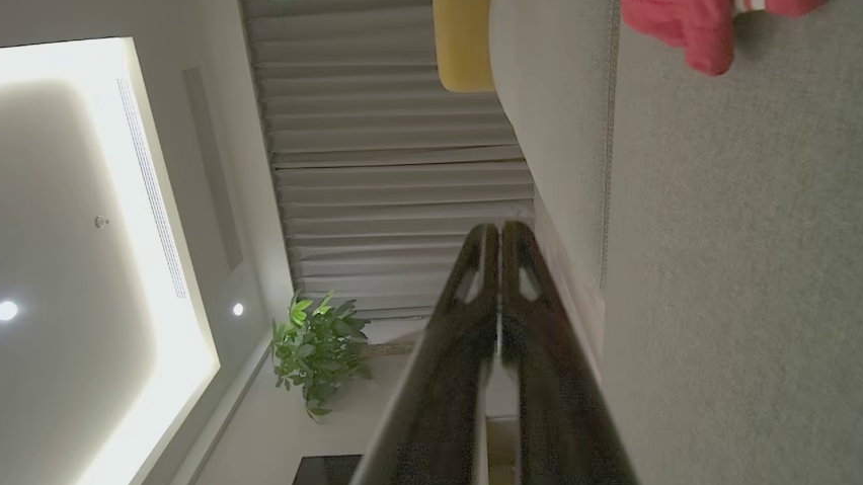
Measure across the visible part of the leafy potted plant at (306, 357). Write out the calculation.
Actual size ≈ 60.4 cm
Edge pixels: (272, 361), (361, 352)
Size in the image = √((361 − 272)² + (361 − 352)²) = 89 px
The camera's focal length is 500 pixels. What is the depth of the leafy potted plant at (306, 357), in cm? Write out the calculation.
Depth = focal length × actual size / size in the image = 500 × 60.4 / 89 = 339.3 cm
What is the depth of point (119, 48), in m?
2.608
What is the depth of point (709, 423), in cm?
23.2
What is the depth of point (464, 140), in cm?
385.5
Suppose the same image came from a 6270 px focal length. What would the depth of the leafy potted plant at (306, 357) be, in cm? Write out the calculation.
Depth = focal length × actual size / size in the image = 6270 × 60.4 / 89 = 4255.1 cm
